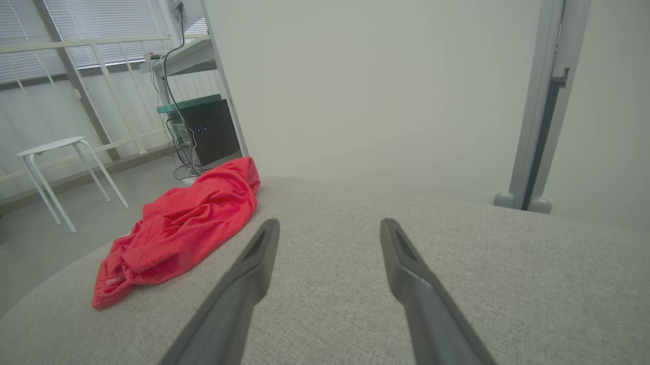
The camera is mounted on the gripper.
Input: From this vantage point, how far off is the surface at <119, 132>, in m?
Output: 2.267 metres.
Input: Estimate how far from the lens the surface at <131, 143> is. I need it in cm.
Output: 233.1 centimetres.
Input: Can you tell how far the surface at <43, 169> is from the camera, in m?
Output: 1.920 metres.
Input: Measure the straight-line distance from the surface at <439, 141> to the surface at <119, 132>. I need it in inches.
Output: 109.7 inches.
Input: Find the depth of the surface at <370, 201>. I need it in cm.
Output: 37.0 centimetres.
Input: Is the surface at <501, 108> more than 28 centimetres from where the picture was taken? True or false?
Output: True.
